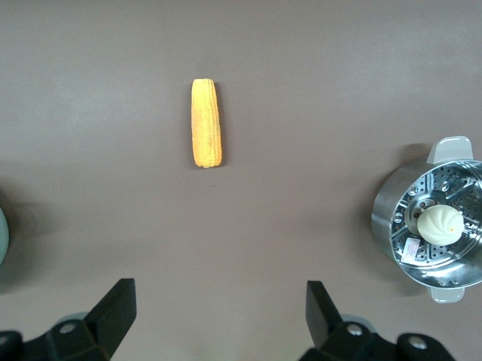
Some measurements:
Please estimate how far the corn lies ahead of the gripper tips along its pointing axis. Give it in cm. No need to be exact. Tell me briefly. Something like 35 centimeters.
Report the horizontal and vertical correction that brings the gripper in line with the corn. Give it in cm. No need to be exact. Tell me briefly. The move is 5 centimeters left and 14 centimeters up.
